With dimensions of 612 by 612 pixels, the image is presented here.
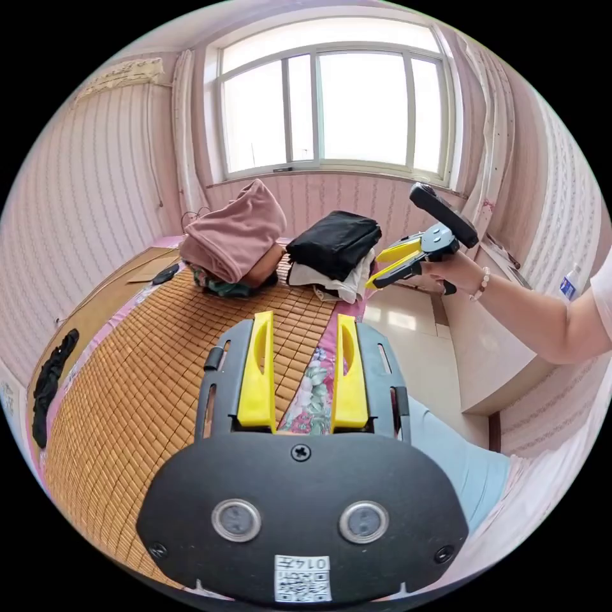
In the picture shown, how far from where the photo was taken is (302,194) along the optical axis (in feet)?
4.550

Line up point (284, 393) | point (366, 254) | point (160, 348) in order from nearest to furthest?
point (284, 393) < point (160, 348) < point (366, 254)

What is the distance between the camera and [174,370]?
43.0 cm

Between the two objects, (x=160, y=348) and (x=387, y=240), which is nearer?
(x=160, y=348)

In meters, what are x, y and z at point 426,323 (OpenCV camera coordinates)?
(0.973, 0.098, 1.292)

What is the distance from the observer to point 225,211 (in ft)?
1.729

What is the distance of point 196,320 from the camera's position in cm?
58.1

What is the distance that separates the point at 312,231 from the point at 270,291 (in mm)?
286

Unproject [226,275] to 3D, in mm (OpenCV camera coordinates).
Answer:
(-257, -114, 521)

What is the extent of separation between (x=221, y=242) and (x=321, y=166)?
4.574ft

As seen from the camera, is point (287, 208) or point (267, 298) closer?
point (267, 298)

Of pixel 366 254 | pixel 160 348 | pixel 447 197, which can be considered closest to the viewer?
pixel 160 348

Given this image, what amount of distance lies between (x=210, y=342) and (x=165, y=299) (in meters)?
0.432

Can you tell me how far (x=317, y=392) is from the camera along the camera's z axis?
39.8 cm

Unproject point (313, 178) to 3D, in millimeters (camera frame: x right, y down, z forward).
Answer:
(43, -1113, 1256)

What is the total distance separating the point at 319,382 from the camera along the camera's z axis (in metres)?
0.414

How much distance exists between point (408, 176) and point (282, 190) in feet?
3.670

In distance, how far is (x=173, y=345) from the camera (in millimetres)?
499

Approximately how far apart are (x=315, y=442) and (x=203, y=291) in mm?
821

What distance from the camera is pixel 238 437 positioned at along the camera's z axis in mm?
47

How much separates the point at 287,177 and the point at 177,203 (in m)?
1.400

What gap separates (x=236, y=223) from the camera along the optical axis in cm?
54.9

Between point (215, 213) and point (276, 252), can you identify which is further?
point (276, 252)
